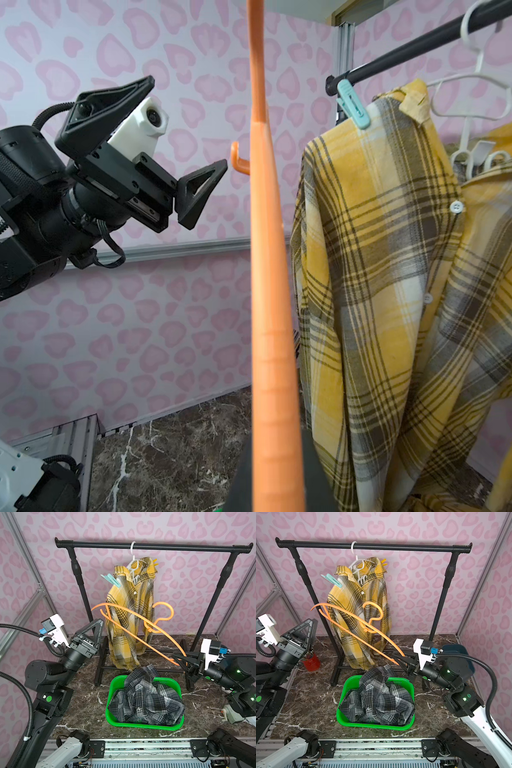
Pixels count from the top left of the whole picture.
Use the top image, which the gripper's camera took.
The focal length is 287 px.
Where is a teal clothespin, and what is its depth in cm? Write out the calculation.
Location: (352, 105)
Edges: (338, 82), (365, 129)
Apparent size = √((365 − 338)² + (129 − 82)²) = 54 px
Physical size ≈ 5.9 cm
Depth = focal length × physical size / apparent size = 287 × 5.9 / 54 = 31.4 cm
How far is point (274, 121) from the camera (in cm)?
79.4
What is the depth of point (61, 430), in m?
0.682
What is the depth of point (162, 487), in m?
0.560
